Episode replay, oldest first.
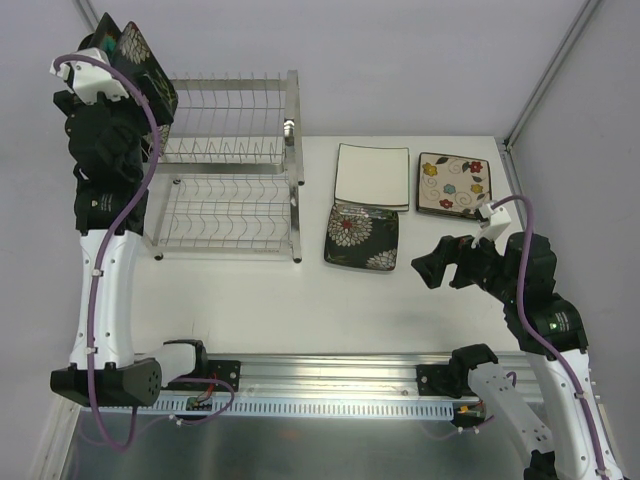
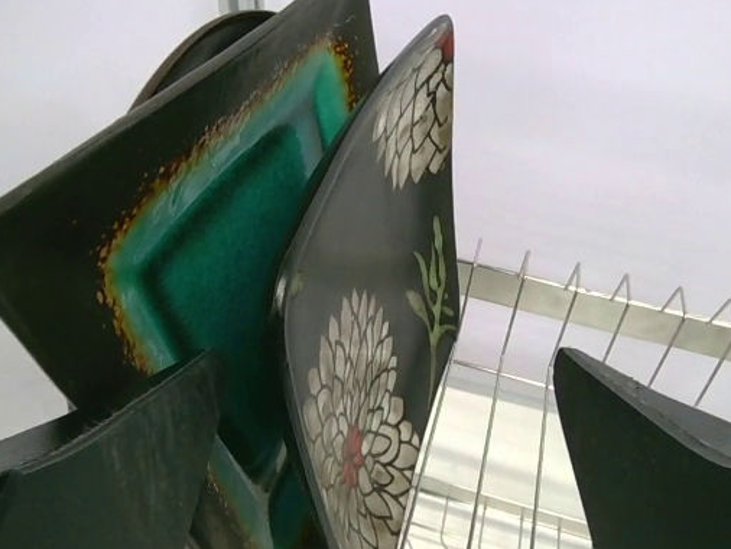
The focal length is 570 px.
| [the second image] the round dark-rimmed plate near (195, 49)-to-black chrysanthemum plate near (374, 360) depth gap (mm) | 67 |
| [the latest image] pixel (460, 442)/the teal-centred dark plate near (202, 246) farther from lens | pixel (460, 442) |
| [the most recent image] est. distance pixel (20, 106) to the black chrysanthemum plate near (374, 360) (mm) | 258 |
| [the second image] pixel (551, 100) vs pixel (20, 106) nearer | pixel (20, 106) |
